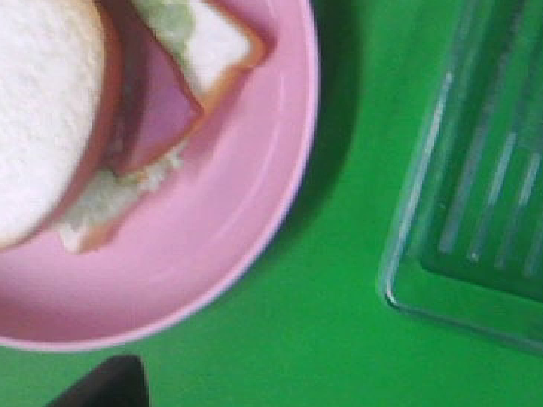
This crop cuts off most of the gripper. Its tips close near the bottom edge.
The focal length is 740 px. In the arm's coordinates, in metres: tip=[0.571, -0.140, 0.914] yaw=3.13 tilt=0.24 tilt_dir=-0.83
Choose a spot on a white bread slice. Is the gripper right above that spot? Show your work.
White bread slice: at (9, 52)
Where the gripper would land: (437, 201)
Gap right in the picture ≈ -0.143 m
Gap up in the picture ≈ 0.054 m
Picture right, in the arm's axes = (cos(yaw), sin(yaw)) = (cos(3.13), sin(3.13)) = (-1.000, 0.012)
Picture up, in the arm's axes = (-sin(yaw), cos(yaw)) = (-0.012, -1.000)
Move = gap right * picture right + gap up * picture up = -0.143 * (-1.000, 0.012) + 0.054 * (-0.012, -1.000) = (0.142, -0.056) m
Target = tip + move = (0.571, -0.140) + (0.142, -0.056) = (0.713, -0.196) m
Length of the move = sqrt(0.142^2 + (-0.056)^2) = 0.153 m
Lined up (within 0.02 m)? 0.153 >= 0.02, so no
